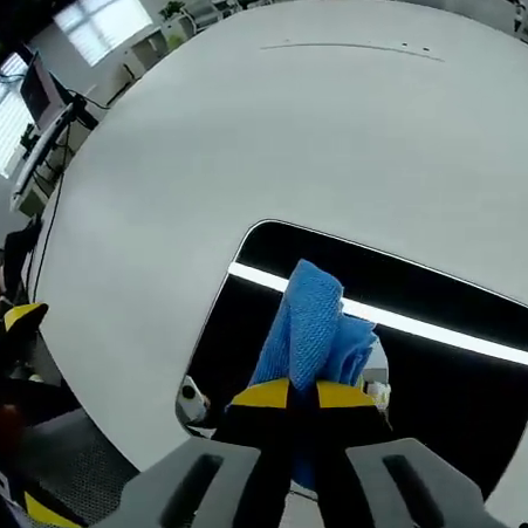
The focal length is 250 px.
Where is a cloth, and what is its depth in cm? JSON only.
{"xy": [315, 343], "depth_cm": 10.4}
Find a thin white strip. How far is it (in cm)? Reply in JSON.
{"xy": [381, 316], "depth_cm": 13.9}
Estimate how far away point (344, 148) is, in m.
0.194
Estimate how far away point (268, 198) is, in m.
0.191
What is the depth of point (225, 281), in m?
0.172
